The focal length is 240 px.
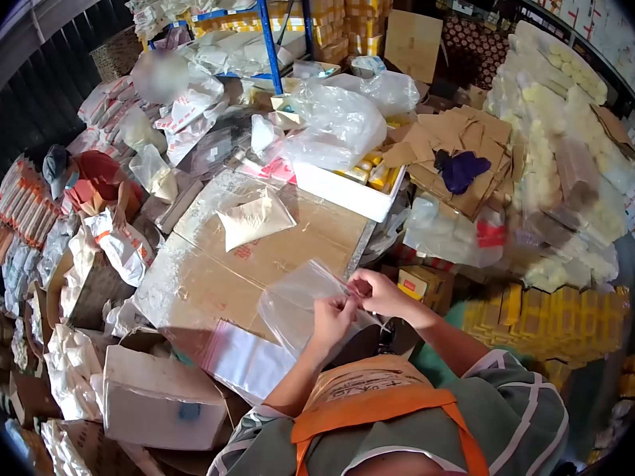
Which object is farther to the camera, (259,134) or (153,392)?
(259,134)

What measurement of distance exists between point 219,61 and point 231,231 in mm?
1164

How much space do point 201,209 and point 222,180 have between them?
19.3cm

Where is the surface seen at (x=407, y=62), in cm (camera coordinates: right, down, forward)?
(79.0, -151.2, 161.2)

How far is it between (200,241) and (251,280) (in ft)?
1.175

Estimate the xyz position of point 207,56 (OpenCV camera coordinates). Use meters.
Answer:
(-0.785, -1.273, 1.240)

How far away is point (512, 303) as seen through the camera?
1.048m

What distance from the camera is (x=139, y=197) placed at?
118.2cm

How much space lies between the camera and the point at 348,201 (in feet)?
3.423

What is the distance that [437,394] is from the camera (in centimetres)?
23.1

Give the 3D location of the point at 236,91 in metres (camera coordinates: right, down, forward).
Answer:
(-0.632, -1.138, 1.576)

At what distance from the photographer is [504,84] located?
104.6 cm

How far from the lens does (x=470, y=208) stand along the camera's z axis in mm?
859

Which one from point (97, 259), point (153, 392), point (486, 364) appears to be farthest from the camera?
point (97, 259)

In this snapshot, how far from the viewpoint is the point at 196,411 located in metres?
0.945

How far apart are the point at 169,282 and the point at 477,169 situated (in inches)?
59.70

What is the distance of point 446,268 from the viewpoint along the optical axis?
1338 mm

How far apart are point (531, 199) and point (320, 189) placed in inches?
38.79

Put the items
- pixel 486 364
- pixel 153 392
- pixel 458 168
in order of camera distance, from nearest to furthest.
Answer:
pixel 486 364, pixel 153 392, pixel 458 168

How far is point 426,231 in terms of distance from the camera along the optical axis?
1.035 meters

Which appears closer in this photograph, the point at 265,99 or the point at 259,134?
the point at 259,134

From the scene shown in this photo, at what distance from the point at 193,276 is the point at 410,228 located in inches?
40.47

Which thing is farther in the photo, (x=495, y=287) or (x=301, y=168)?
(x=495, y=287)
